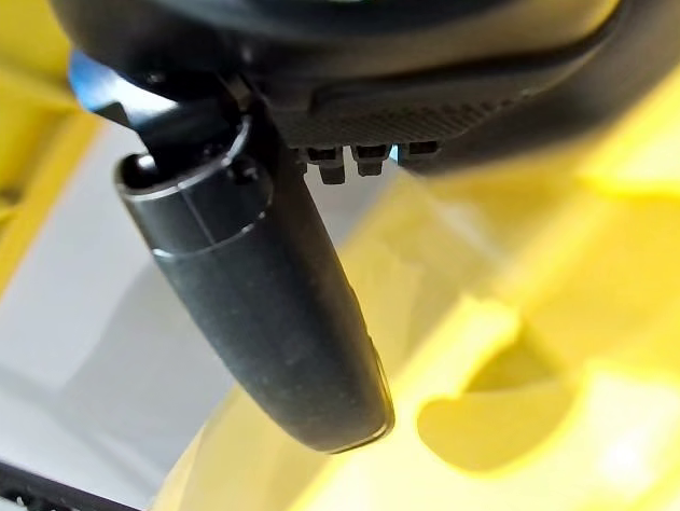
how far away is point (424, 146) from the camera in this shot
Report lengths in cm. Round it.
The camera is 11 cm from point (424, 146).
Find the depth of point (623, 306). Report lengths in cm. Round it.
14 cm from the camera.
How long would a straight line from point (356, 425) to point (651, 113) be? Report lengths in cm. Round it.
It's about 18 cm.
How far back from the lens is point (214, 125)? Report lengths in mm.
Its depth is about 49 mm.
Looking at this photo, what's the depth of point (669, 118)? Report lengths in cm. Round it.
14 cm, roughly.
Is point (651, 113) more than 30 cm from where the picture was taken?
no
